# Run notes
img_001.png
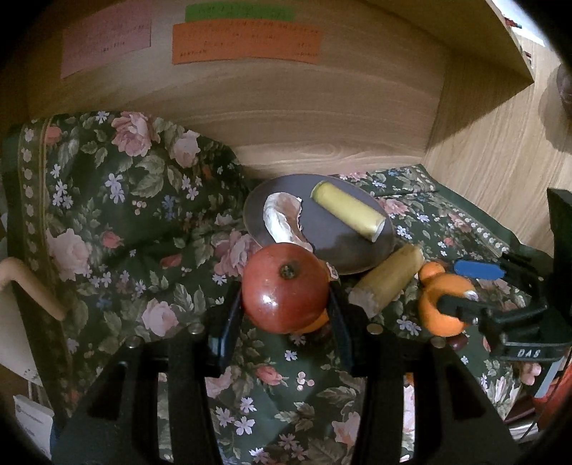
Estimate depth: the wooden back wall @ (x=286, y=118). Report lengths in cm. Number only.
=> 30.2
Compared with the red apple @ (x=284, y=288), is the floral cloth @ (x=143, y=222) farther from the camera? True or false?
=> true
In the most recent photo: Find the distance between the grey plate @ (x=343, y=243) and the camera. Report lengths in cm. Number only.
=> 25.6
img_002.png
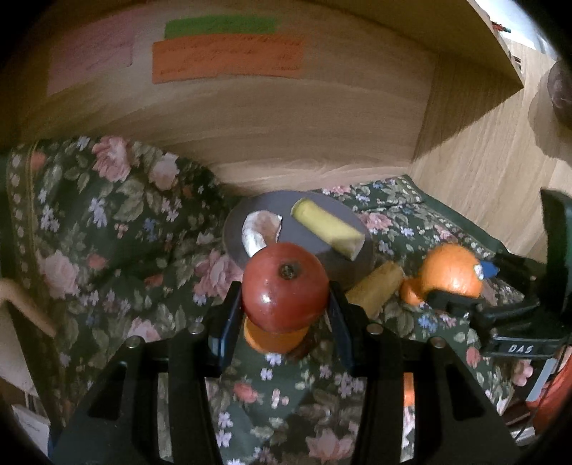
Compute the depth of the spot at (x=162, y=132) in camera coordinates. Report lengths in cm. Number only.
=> 24.5
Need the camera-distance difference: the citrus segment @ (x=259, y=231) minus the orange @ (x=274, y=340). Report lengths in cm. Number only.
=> 10.7
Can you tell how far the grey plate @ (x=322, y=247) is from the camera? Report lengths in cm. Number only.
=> 27.9
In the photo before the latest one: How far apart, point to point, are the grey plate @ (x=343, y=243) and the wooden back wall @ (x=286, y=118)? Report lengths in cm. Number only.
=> 20.2
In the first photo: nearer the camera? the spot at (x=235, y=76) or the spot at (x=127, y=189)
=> spot at (x=127, y=189)
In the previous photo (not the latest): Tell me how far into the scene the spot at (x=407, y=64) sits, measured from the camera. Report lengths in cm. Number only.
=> 27.2
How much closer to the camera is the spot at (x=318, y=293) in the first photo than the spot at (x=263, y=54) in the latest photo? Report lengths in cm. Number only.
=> 12.3
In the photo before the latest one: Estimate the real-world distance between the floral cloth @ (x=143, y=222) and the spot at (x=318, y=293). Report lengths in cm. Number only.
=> 18.4
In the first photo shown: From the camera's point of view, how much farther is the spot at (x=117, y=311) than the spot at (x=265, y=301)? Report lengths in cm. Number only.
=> 6.4
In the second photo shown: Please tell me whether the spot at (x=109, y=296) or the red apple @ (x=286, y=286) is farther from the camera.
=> spot at (x=109, y=296)
